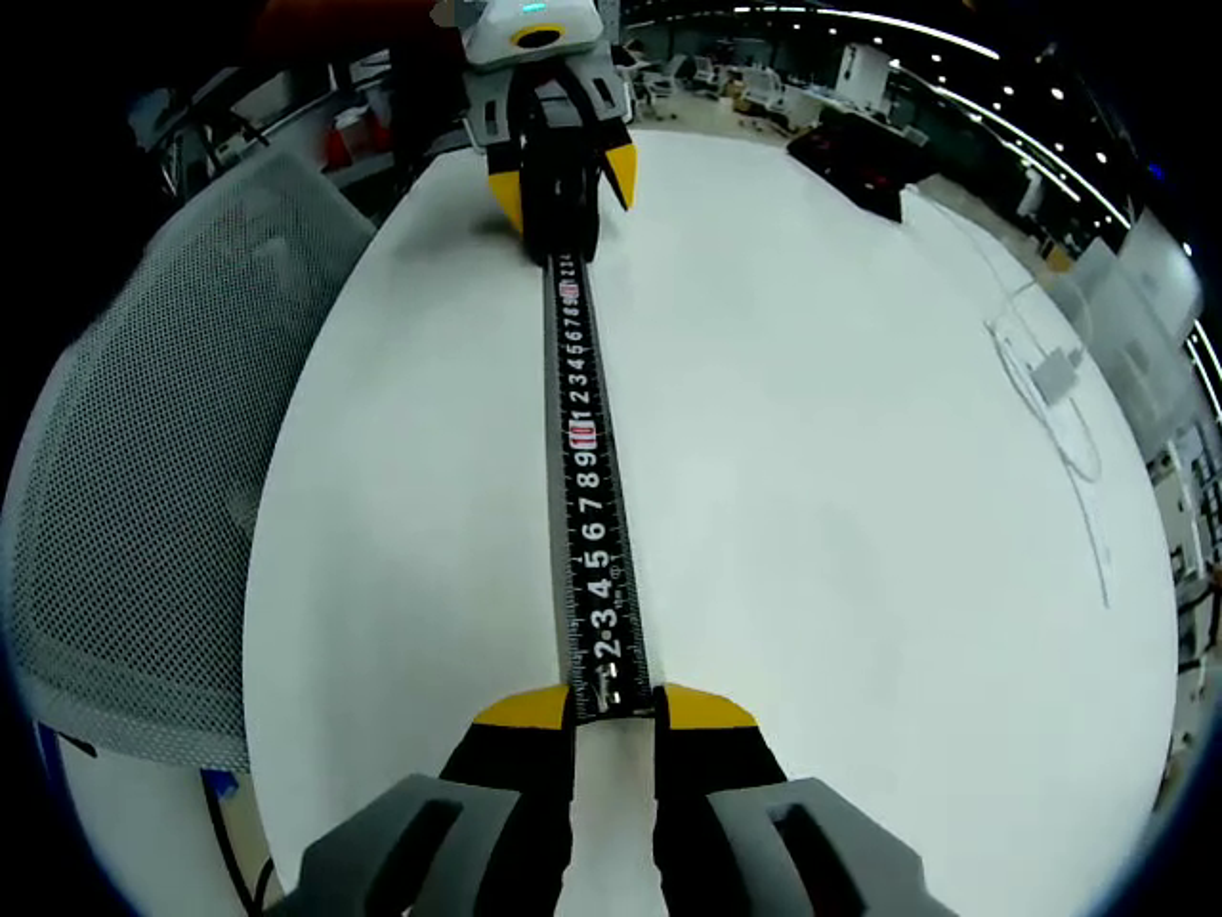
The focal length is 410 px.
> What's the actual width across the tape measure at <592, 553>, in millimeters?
Somewhere near 27 mm.
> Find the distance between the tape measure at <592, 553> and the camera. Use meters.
It's 0.138 m away.
